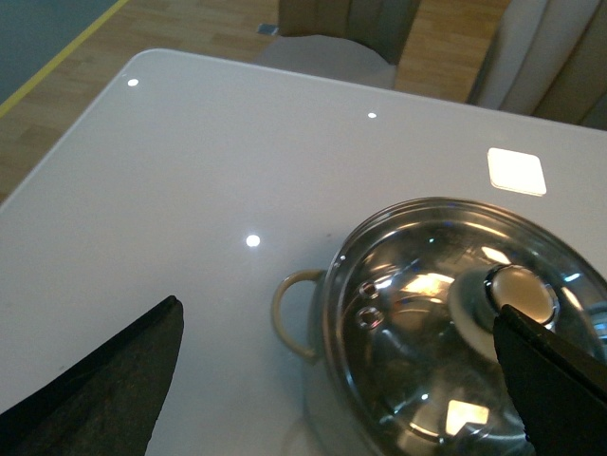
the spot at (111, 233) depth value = 18.1 inches
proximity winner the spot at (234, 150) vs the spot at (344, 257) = The spot at (344, 257)
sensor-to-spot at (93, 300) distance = 16.1 inches
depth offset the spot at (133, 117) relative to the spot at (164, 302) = 19.4 inches
